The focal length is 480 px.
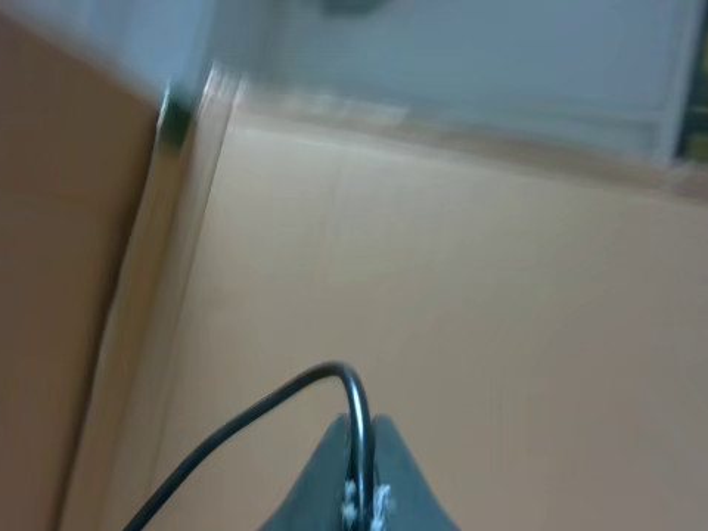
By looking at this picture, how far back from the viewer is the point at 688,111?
62.83 inches

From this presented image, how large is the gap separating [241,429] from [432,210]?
306 mm

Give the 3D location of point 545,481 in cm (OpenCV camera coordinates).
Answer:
(18.1, 20.5, 44.5)

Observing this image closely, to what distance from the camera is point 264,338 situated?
1.691 ft

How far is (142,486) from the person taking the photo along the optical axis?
507mm

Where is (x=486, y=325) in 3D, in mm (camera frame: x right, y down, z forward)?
(131, 59, 469)

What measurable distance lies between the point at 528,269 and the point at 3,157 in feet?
1.47

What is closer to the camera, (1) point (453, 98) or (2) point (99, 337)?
(2) point (99, 337)

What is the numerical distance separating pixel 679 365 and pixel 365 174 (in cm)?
35.4

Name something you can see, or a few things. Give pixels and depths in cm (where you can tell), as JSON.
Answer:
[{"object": "thick black arm cable", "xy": [260, 409]}, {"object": "tan wall", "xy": [515, 280], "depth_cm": 46.7}]

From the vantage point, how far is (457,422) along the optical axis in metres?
0.47

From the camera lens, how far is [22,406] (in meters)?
0.37

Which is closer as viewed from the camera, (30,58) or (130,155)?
(30,58)

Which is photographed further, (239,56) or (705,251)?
(239,56)

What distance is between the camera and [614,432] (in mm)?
434

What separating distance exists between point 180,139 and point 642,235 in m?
0.48

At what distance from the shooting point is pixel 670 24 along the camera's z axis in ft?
5.76

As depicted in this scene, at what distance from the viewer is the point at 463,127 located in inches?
19.22
